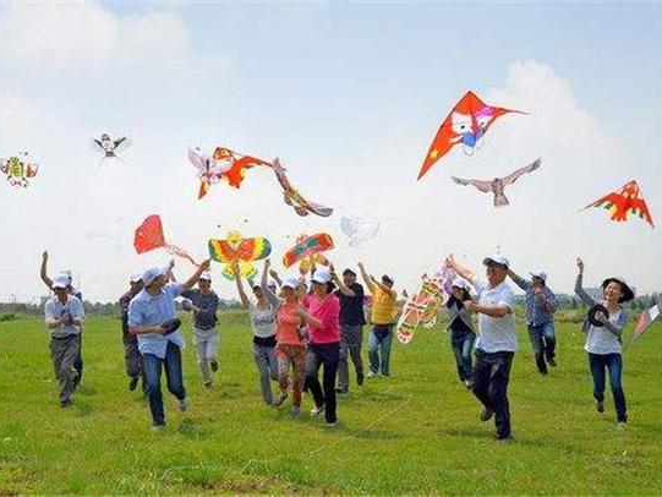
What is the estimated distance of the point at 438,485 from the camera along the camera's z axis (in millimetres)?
7819

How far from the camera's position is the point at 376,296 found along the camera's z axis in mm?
17155

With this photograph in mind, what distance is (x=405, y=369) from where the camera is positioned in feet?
63.1

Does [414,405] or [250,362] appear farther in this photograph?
[250,362]

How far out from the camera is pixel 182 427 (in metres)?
11.1

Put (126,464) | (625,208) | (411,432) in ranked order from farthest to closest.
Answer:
(625,208), (411,432), (126,464)

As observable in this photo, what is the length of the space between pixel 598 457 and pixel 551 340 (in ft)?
28.5

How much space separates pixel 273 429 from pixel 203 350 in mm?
4594

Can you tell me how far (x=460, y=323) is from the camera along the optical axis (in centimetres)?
1550

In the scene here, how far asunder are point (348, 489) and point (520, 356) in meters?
15.3

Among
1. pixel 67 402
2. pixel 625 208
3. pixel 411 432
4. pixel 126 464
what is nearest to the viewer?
pixel 126 464

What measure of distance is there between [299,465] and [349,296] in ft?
22.2

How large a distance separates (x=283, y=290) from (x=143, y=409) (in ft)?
9.71

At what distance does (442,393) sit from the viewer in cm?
1495

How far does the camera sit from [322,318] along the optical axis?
11.8 metres

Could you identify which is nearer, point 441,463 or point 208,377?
point 441,463

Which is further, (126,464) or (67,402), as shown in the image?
(67,402)

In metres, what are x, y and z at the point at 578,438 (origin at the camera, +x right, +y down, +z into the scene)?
(3.13, 2.41, 10.67)

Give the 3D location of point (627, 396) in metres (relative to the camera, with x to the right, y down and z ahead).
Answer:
(5.22, 2.60, 14.85)

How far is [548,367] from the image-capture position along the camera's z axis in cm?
1924

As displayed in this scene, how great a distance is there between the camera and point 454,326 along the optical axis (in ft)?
51.0

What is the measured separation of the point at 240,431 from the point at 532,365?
1094 cm

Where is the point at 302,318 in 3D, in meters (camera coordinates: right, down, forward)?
(-0.40, 1.01, 12.03)
